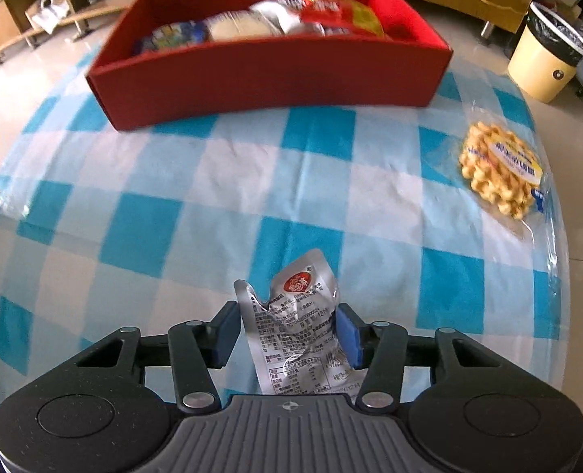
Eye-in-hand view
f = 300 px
farther from lens, the point at (168, 9) or the point at (157, 115) ... The point at (168, 9).
range to the point at (420, 190) ... 21.0 cm.
camera-to-point at (447, 268) distance ... 18.9 cm.
the point at (421, 197) or the point at (84, 100) in front ... The point at (421, 197).
viewer distance to the point at (191, 157) ... 21.3 cm.
d(the point at (447, 268), the point at (191, 157)) ... 20.1 cm.
